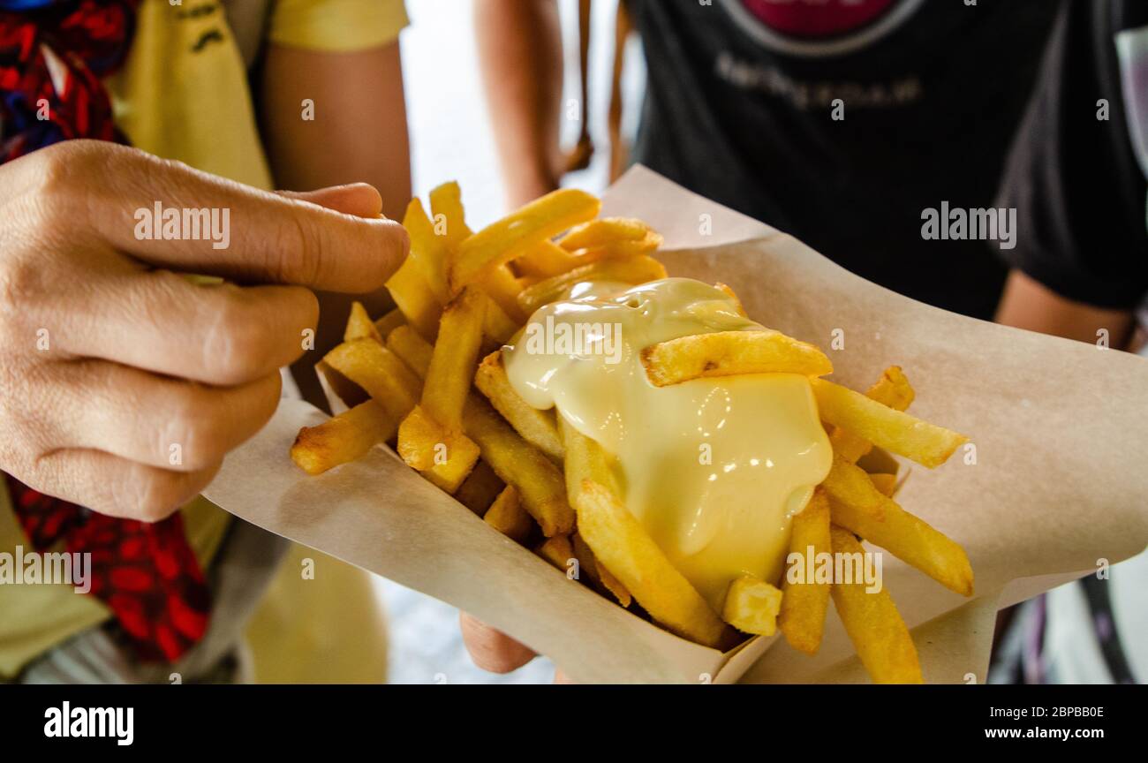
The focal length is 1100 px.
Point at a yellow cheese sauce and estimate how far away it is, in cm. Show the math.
Location: (680, 432)
Edges: (562, 301), (788, 544)
Span in the image = √((788 − 562)² + (544 − 301)²) = 332 px
Real span ≈ 8.6 cm
Depth = focal length × real span ÷ span in the image = 1100 × 8.6 ÷ 332 = 28.5 cm
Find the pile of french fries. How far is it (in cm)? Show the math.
Location: (570, 472)
Edges: (355, 306), (965, 595)
Span in the image = √((965 − 355)² + (595 − 306)²) = 675 px
Real span ≈ 18.1 cm
Depth = focal length × real span ÷ span in the image = 1100 × 18.1 ÷ 675 = 29.5 cm
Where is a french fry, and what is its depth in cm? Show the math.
Location: (447, 397)
Edges: (431, 479), (470, 287)
Span in the image = √((470 − 431)² + (479 − 287)²) = 196 px
Real span ≈ 5.2 cm
Depth = focal length × real span ÷ span in the image = 1100 × 5.2 ÷ 196 = 29.2 cm
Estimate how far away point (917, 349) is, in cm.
34.5
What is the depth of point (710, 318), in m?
0.300
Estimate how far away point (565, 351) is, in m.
0.292
